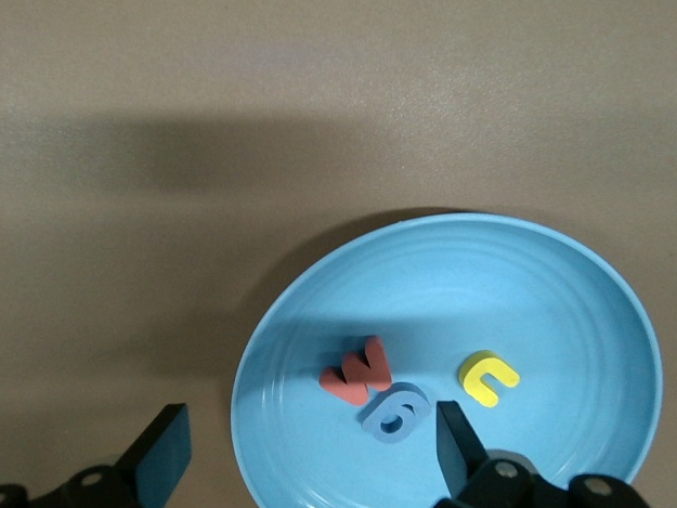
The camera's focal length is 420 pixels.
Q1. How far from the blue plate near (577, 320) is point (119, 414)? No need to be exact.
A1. ~229 millimeters

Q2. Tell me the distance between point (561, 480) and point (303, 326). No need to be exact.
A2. ~156 millimeters

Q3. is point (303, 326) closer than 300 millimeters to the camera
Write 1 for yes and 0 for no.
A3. 1

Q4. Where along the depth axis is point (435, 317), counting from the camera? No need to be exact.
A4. ~197 millimeters

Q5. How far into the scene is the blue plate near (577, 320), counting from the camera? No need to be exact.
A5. ~193 millimeters

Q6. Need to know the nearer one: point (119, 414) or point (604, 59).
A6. point (604, 59)

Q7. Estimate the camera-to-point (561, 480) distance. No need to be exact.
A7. ~212 millimeters

